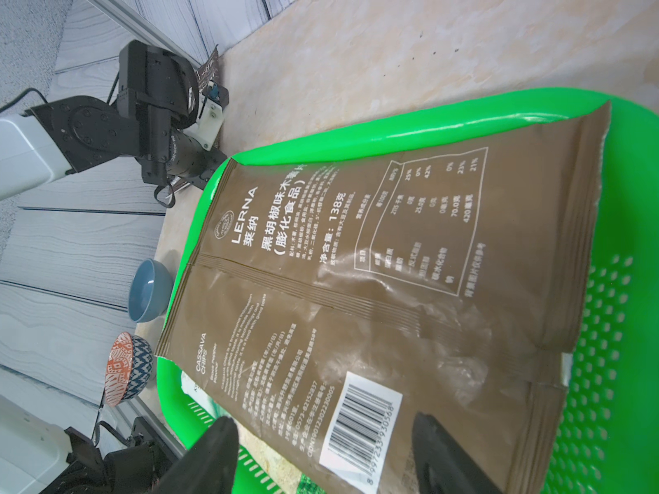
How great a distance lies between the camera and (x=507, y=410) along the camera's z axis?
0.381ft

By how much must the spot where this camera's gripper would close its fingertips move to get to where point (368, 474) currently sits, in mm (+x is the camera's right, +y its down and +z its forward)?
(21, 52, 43)

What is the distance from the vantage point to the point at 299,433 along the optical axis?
15.6cm

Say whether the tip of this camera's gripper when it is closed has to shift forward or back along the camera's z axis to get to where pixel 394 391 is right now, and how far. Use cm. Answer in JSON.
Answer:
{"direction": "forward", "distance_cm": 4.8}

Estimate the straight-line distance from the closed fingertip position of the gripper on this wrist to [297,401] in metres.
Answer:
0.079

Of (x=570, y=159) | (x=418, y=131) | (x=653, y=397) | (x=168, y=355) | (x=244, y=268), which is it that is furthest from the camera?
(x=168, y=355)

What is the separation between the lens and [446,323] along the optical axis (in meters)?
0.132

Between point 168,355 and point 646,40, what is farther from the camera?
point 168,355

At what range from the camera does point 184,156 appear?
0.375 m

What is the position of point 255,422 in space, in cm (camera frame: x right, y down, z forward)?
(-4.9, 10.7, 17.4)

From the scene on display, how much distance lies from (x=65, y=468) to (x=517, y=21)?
2.068ft

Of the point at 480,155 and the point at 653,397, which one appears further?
the point at 480,155

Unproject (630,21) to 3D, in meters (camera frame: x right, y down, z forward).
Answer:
(0.203, -0.142, 0.199)

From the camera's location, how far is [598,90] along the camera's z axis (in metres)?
0.200

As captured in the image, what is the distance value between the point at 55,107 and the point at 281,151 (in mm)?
215

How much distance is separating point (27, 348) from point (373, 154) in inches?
28.36

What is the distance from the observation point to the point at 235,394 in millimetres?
187

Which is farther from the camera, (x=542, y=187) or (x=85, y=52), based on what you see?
(x=85, y=52)

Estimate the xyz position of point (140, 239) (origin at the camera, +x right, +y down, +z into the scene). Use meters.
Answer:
(-0.439, -0.014, 0.637)

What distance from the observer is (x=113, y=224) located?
602 millimetres

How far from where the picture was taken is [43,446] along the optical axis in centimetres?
29.2

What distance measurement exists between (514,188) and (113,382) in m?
0.627

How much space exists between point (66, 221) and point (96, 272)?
10.7cm

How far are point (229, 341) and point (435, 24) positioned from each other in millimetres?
344

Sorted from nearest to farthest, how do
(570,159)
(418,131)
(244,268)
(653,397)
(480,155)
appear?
1. (653,397)
2. (570,159)
3. (480,155)
4. (418,131)
5. (244,268)

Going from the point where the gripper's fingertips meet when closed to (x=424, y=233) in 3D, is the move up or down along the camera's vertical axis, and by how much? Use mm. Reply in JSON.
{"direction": "up", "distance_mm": 62}

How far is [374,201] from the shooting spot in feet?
0.543
